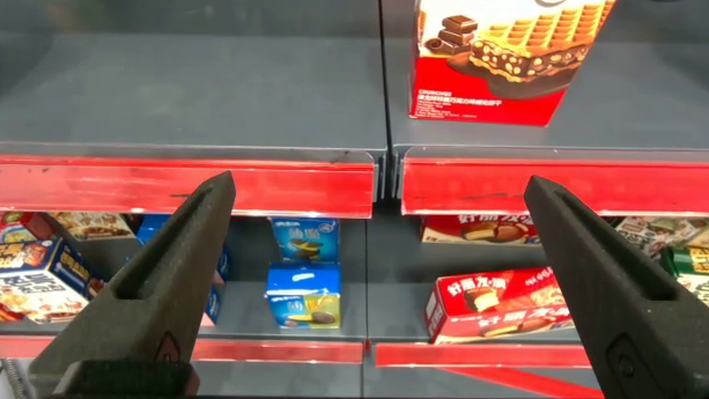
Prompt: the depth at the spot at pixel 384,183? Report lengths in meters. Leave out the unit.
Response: 0.256

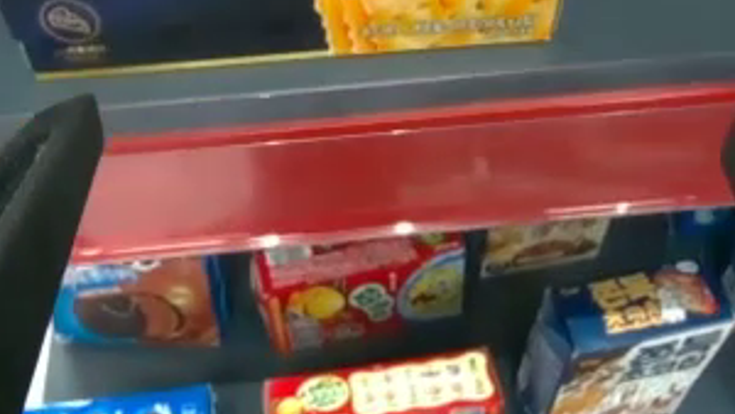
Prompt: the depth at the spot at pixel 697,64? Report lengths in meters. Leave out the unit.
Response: 0.234

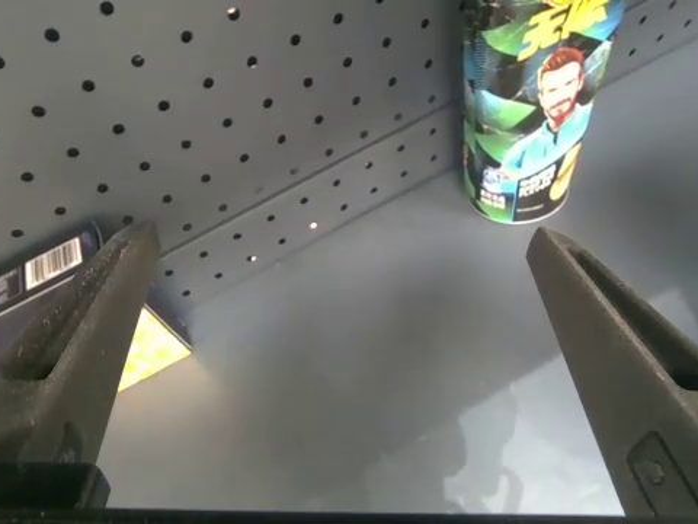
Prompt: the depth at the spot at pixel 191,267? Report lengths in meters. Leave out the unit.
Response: 0.307

